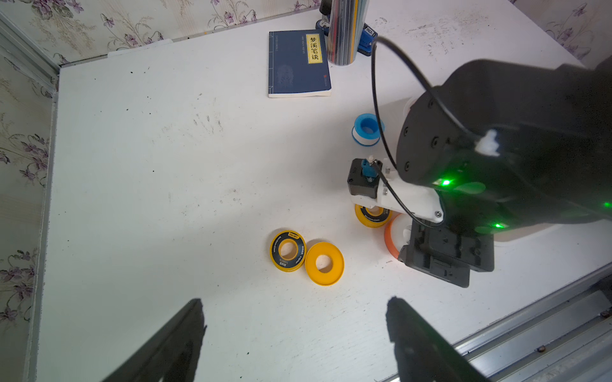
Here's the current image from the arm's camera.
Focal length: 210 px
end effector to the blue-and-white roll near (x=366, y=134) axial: 32.0 cm
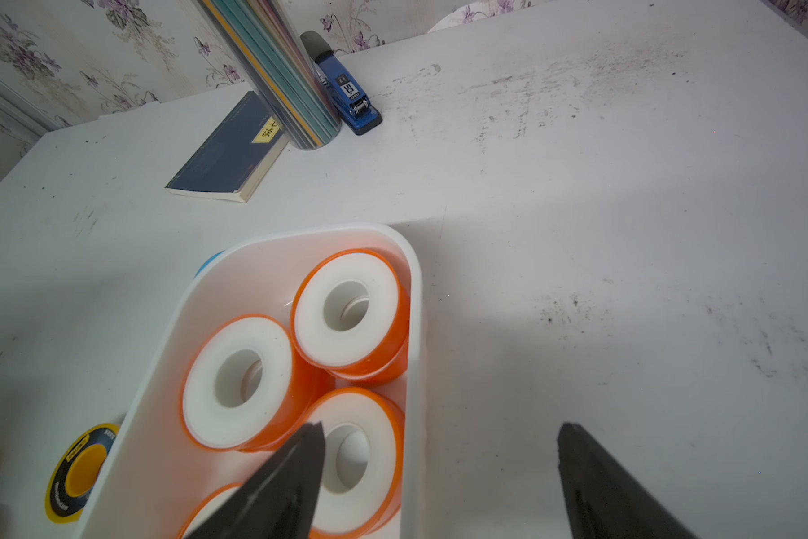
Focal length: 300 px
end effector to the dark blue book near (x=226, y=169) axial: 30.9 cm
